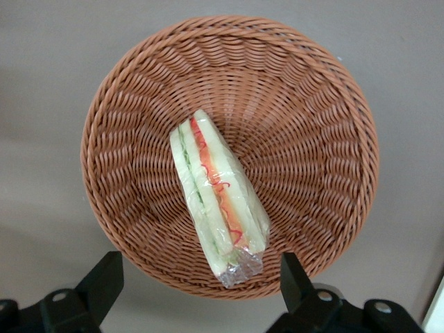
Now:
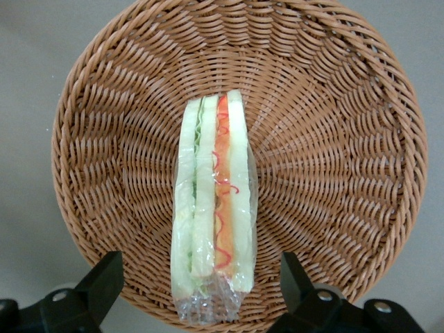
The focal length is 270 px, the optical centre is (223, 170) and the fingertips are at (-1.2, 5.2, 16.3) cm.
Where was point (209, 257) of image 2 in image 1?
[225, 238]
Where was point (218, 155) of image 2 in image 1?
[206, 165]
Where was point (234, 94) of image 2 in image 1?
[200, 114]
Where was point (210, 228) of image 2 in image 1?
[219, 219]
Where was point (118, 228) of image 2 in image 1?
[150, 237]
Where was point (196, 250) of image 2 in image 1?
[215, 237]
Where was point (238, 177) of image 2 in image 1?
[226, 175]
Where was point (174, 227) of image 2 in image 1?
[196, 229]
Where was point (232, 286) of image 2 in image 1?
[249, 251]
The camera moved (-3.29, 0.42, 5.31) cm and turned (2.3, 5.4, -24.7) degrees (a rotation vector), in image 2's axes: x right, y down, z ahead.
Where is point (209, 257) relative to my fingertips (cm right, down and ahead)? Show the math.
In image 1: (225, 238)
Lens distortion: small
Corrected for the turn = (225, 238) rotated by (-2.3, -5.4, 24.7) degrees = (169, 239)
Shift in x = 169 − 209 = -40 px
Pixels from centre = 169 − 223 = -54 px
Depth = (focal length × move right − pixels from centre × move ahead) ÷ shift = (270 × (-3.29) − (-54) × 5.31) ÷ (-40) = (-888.3 − (-286.74)) ÷ (-40) = -601.56 ÷ (-40) = 15.0 cm
Right of the camera = (x − centre x) × depth ÷ focal length = (209 − 223) × 15.0 ÷ 270 = -0.8 cm
Down from the camera = (y − centre y) × depth ÷ focal length = (257 − 170) × 15.0 ÷ 270 = 4.8 cm
Offset = (right, down, depth) − fingertips = (-0.8, 4.8, 15.0) − (-1.2, 5.2, 16.3) = (0.4, -0.4, -1.3) cm
Would closing now pinch that exact spot? yes
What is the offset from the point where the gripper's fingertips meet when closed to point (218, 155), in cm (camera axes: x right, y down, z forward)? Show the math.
In image 1: (206, 165)
Lens distortion: small
Corrected for the turn = (206, 165) rotated by (-2.3, -5.4, 24.7) degrees = (182, 163)
Shift in x = 182 − 218 = -36 px
Pixels from centre = 182 − 223 = -41 px
Depth = (focal length × move right − pixels from centre × move ahead) ÷ shift = (270 × (-3.29) − (-41) × 5.31) ÷ (-36) = (-888.3 − (-217.71)) ÷ (-36) = -670.59 ÷ (-36) = 18.6 cm
Right of the camera = (x − centre x) × depth ÷ focal length = (218 − 223) × 18.6 ÷ 270 = -0.3 cm
Down from the camera = (y − centre y) × depth ÷ focal length = (155 − 170) × 18.6 ÷ 270 = -1.0 cm
Offset = (right, down, depth) − fingertips = (-0.3, -1.0, 18.6) − (-1.2, 5.2, 16.3) = (0.9, -6.2, 2.3) cm
Would closing now pinch that exact spot? no
